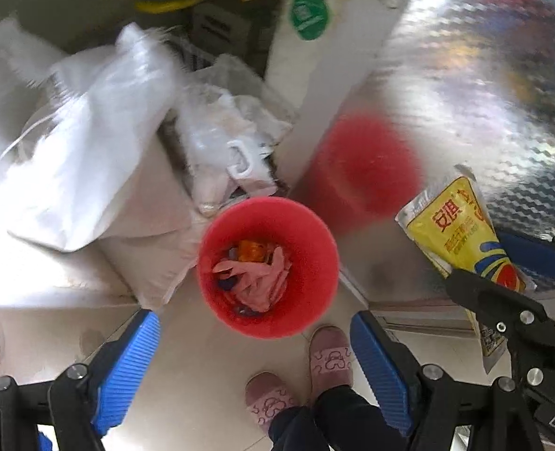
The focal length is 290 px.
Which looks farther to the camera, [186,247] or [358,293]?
[358,293]

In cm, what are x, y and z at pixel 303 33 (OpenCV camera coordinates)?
(3.0, -18.8, 23.7)

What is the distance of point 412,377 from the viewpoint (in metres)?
0.07

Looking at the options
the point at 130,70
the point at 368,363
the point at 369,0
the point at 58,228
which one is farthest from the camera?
the point at 58,228

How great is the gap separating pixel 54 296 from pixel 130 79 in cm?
21.0

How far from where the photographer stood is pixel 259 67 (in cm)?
35.7

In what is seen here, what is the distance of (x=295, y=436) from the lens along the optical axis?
1.386 feet

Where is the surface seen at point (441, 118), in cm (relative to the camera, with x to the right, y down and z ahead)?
(13.6, -8.8, 19.8)

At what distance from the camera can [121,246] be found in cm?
44.3

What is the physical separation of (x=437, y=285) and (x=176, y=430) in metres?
0.62

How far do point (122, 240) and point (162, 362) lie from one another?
299 millimetres

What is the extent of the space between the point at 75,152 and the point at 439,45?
26.4cm

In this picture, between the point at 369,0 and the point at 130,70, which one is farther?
the point at 369,0

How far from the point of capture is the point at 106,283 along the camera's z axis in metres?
0.36

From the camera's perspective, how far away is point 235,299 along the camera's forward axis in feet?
1.85

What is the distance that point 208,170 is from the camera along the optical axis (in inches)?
16.32

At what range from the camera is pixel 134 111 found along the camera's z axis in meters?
0.16
